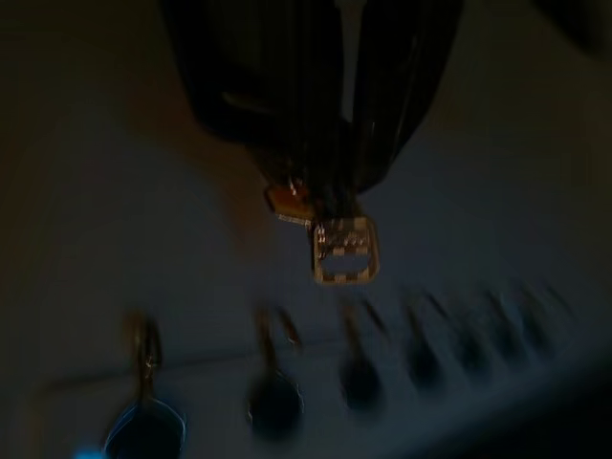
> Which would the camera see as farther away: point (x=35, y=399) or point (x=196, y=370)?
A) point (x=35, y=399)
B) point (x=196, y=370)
B
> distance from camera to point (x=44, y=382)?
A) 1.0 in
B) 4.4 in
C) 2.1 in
B
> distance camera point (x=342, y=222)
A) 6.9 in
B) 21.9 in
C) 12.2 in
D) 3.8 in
D
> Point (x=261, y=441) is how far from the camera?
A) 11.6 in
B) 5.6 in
B
